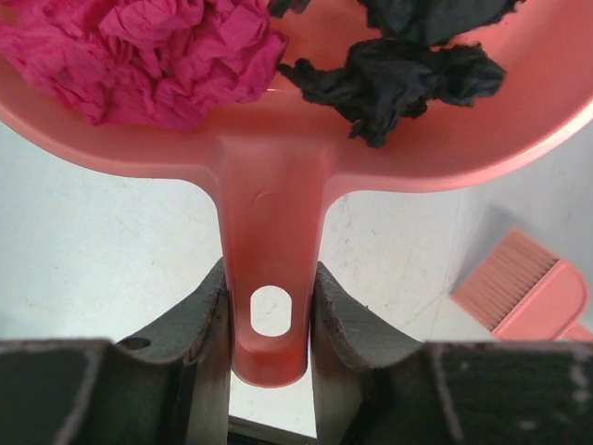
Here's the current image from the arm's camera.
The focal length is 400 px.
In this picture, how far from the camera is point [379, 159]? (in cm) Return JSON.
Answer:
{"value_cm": 9.5}
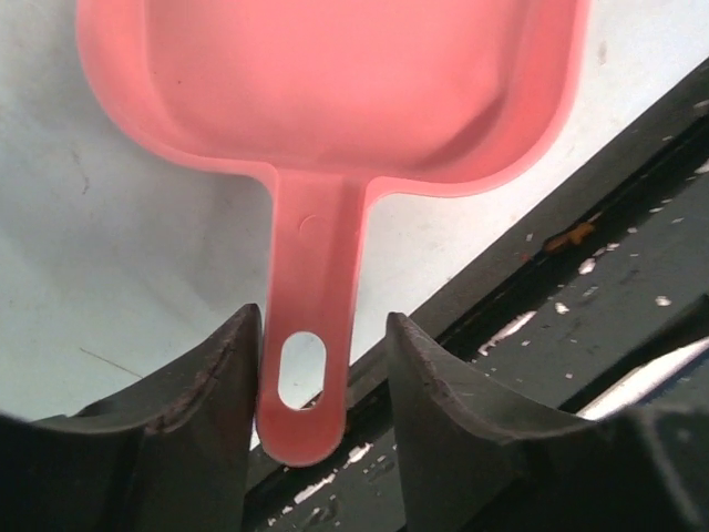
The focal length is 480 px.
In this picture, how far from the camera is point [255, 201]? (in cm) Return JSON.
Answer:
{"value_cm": 16.4}
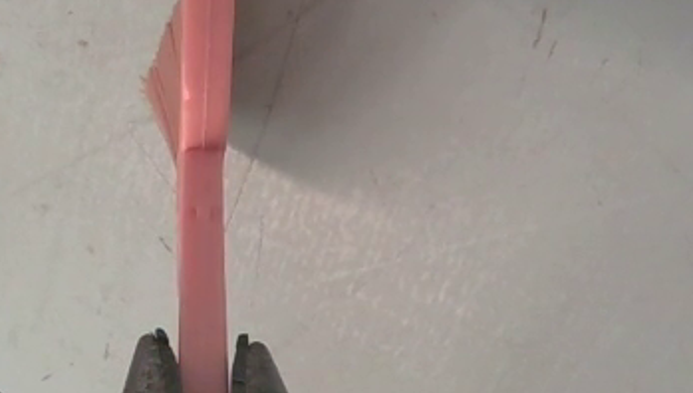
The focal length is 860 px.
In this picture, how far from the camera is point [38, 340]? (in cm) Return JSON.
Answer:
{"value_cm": 34.1}
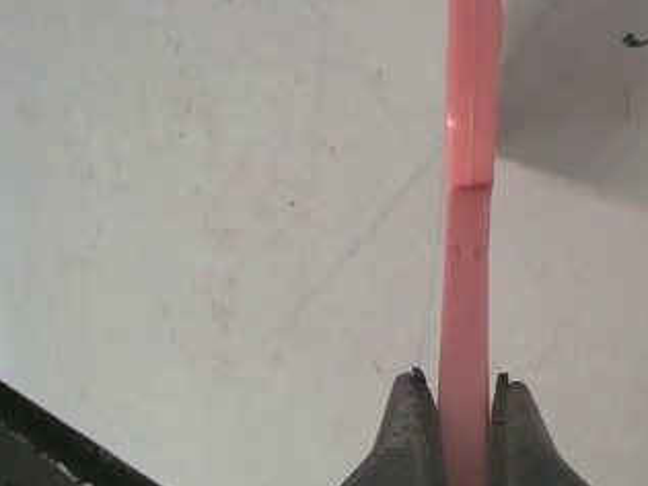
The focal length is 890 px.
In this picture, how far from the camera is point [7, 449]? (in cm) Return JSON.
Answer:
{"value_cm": 58.2}
